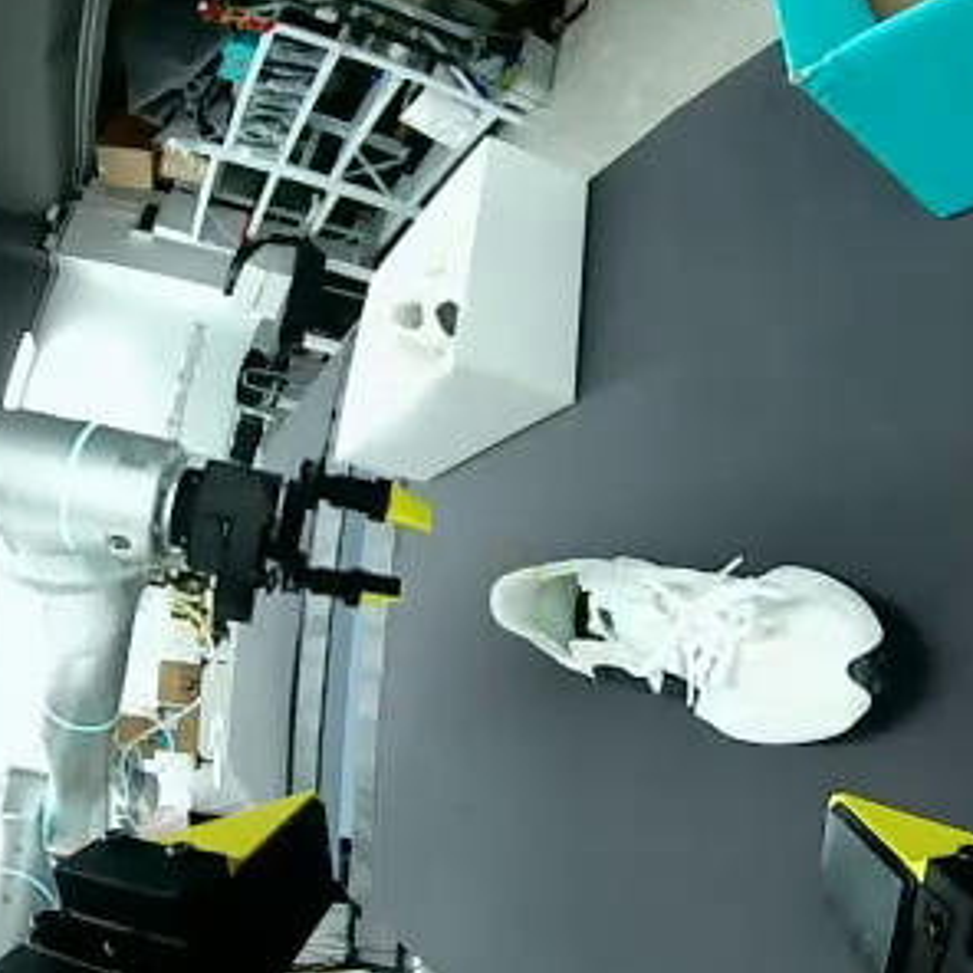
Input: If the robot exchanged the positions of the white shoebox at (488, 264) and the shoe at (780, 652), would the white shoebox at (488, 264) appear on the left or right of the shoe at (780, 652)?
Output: right
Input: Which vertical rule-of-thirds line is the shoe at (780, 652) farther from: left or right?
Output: left
